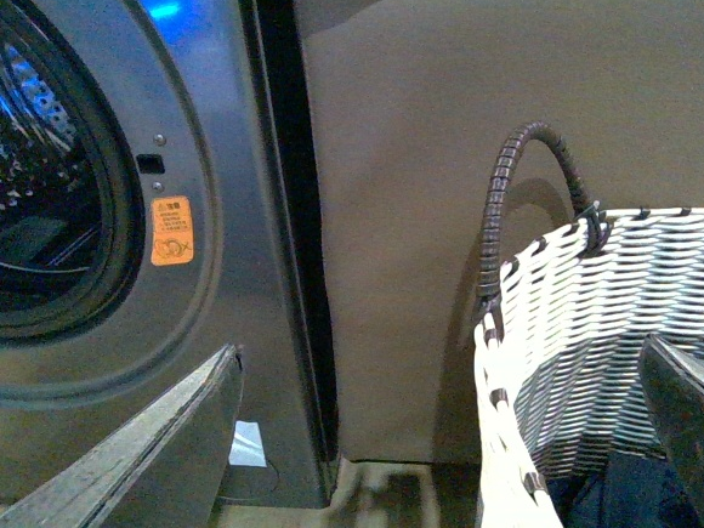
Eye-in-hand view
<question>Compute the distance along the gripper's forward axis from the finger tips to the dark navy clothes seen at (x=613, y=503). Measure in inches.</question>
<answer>Estimated 7 in.</answer>
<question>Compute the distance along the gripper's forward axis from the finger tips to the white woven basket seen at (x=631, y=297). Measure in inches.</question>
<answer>Estimated 10 in.</answer>
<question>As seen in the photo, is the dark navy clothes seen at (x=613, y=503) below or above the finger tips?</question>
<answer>In the photo, the dark navy clothes seen at (x=613, y=503) is below the finger tips.</answer>
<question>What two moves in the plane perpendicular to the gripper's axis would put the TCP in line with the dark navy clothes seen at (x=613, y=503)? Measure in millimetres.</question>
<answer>The alignment correction needed for the dark navy clothes seen at (x=613, y=503) in the gripper's own frame is 185 mm right and 330 mm down.</answer>
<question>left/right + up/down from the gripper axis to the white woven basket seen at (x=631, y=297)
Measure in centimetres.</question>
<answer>The alignment correction needed for the white woven basket seen at (x=631, y=297) in the end effector's frame is 19 cm right and 17 cm down.</answer>
